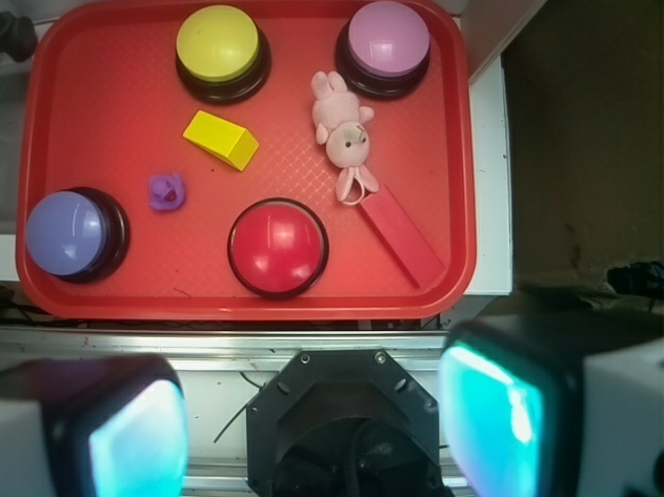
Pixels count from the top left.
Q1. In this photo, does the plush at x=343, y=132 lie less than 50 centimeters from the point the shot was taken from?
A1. yes

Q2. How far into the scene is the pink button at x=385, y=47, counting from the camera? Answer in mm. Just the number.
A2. 282

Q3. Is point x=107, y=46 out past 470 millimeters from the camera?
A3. no

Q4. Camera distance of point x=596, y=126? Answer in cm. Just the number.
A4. 27.2

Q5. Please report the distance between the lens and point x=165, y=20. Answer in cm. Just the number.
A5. 30.5

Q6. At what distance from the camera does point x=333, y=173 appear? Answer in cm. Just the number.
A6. 30.5

